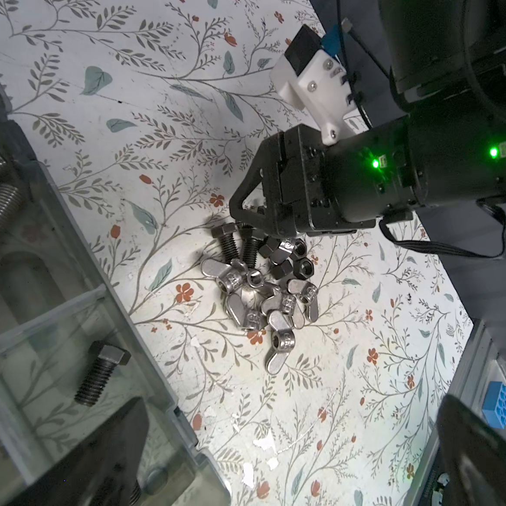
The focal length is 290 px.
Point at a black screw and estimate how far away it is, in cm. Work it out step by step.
Pixel: (220, 232)
Edges: (221, 224), (238, 258)
Span in the image = √((238 − 221)² + (258 − 224)²) = 38 px
True span ≈ 3.3 cm
Depth = focal length × true span ÷ span in the image = 290 × 3.3 ÷ 38 = 25.2 cm
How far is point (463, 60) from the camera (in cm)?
13.7
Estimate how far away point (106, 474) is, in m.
0.075
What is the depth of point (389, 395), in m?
0.357
